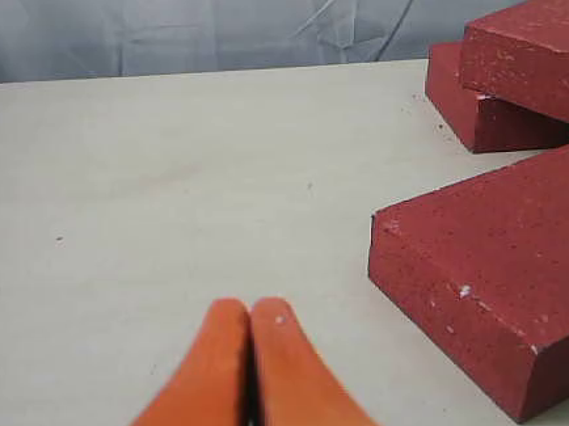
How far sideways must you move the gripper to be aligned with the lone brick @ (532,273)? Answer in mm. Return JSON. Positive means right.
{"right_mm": 140}

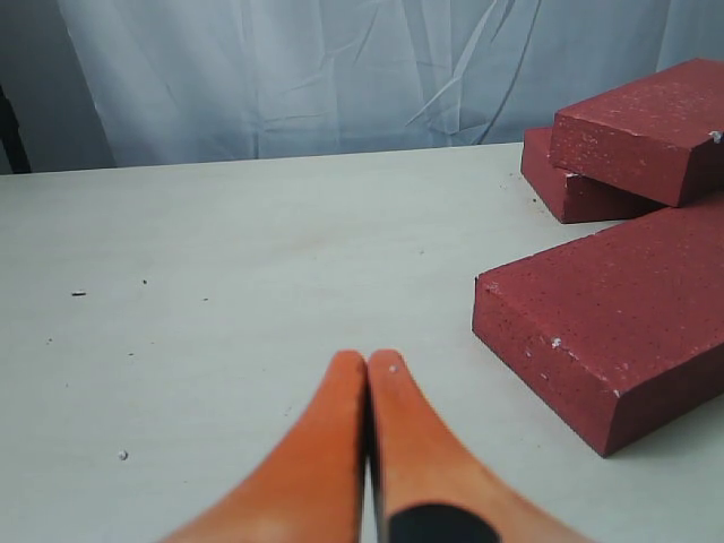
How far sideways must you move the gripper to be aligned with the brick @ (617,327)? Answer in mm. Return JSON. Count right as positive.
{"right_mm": 143}

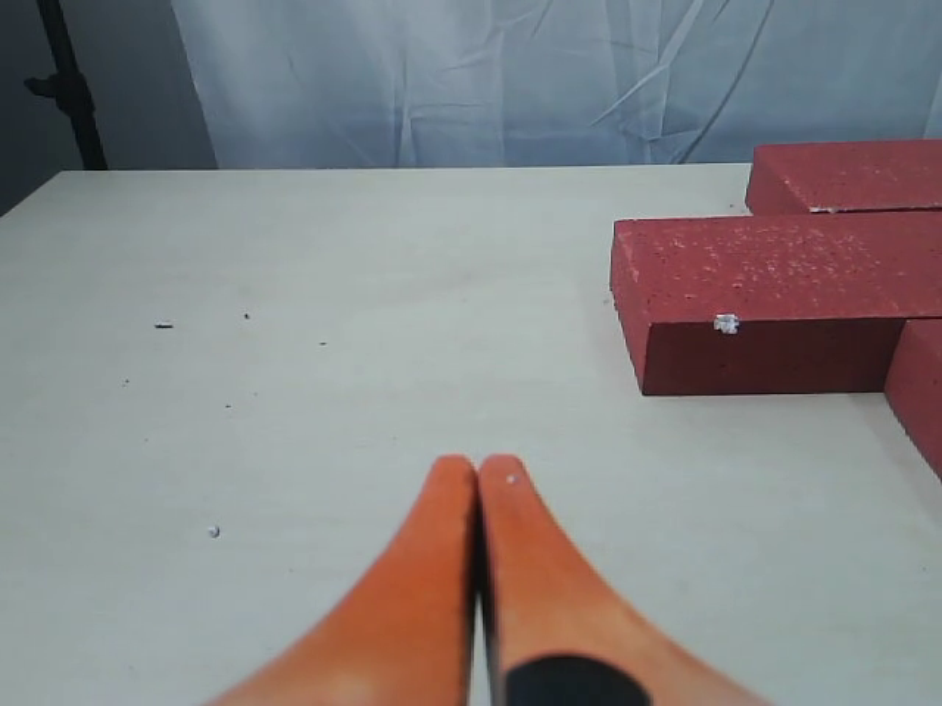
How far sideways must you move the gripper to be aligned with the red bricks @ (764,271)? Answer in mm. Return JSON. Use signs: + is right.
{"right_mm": 164}

